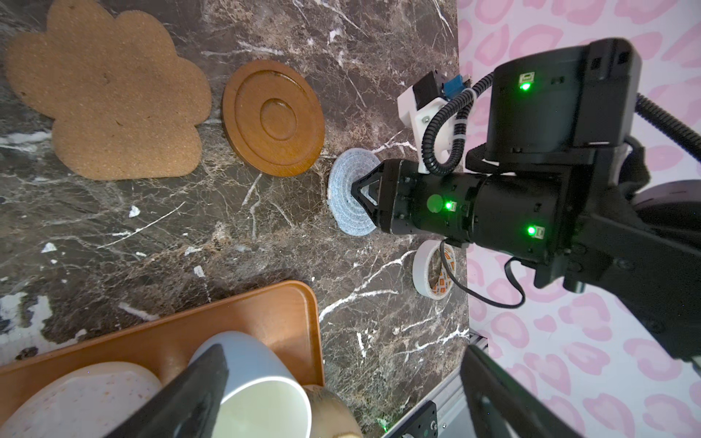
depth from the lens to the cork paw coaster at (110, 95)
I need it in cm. 18.4
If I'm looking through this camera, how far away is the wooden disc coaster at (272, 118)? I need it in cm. 25.5
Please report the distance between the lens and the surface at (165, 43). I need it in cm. 20.1
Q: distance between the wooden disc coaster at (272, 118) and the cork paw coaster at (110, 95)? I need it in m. 0.125
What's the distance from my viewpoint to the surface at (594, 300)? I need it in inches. 16.6
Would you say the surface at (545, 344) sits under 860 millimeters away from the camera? Yes.
